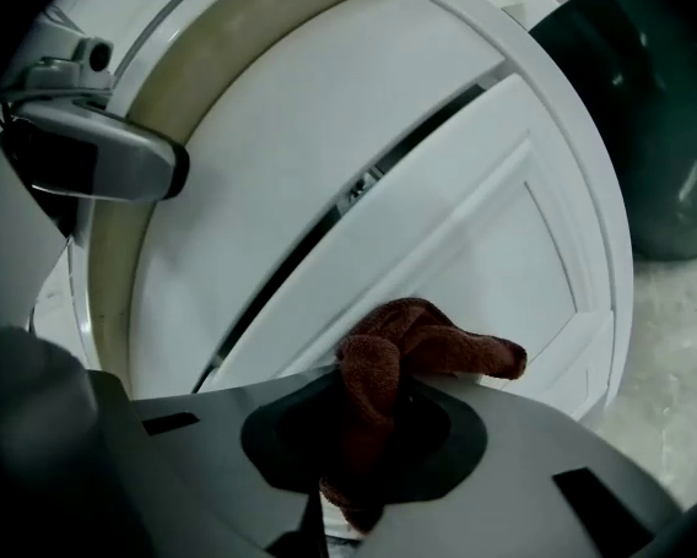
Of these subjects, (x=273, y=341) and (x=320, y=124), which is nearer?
(x=320, y=124)

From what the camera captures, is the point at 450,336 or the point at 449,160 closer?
the point at 449,160

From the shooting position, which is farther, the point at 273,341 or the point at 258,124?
the point at 273,341

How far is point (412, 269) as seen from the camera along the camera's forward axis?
81mm

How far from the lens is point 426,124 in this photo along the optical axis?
0.218 ft

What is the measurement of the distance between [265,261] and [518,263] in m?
0.138

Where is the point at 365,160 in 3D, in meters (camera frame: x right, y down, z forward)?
(0.006, -0.051, 0.071)

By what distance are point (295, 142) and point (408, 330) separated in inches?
4.31

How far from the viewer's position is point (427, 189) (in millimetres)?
70

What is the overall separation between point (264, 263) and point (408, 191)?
75 mm

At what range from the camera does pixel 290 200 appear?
0.079 m

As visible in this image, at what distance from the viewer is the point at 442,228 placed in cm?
7.5

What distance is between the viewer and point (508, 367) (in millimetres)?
78

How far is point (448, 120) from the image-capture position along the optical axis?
0.061 metres

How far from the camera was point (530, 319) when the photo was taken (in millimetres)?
90

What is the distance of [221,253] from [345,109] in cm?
9.3

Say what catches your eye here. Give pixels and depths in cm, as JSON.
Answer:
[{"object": "cabinet door", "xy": [458, 209], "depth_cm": 7.1}, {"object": "cloth", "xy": [399, 353], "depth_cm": 8.9}]

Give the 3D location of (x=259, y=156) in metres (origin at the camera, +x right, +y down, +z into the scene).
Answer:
(-0.043, -0.057, 0.074)
